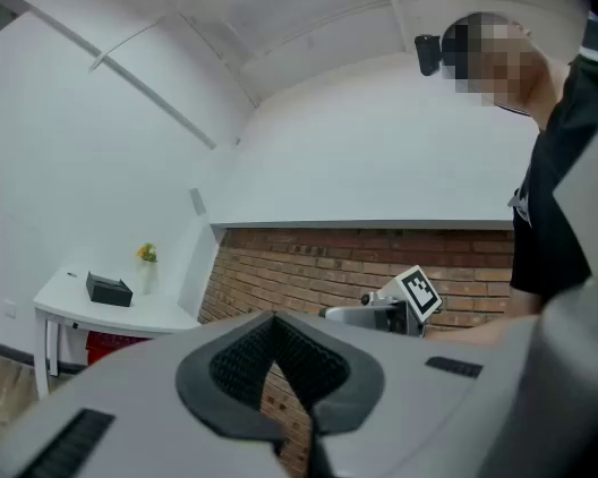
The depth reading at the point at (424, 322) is 0.176 m.
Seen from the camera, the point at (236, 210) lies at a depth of 1.100 m.
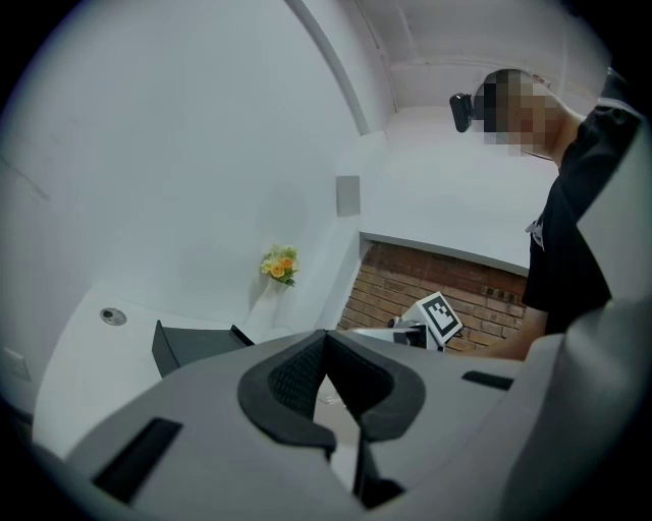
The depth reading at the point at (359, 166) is 0.746 m.
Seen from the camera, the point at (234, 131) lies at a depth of 0.353 m.
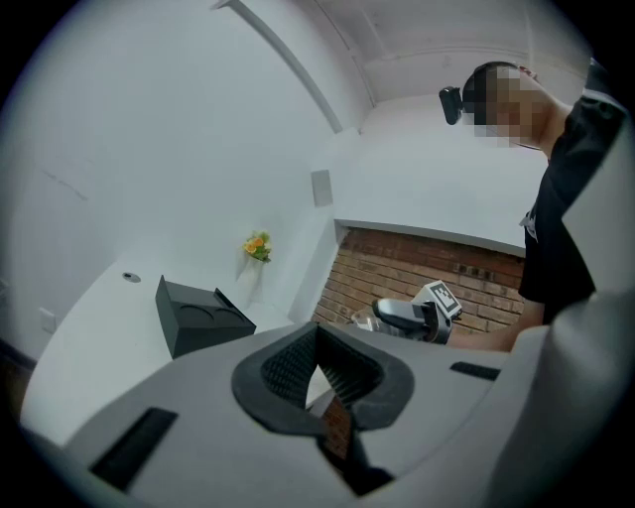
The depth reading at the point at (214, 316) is 0.298 m.
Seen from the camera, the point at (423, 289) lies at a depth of 0.212 m.
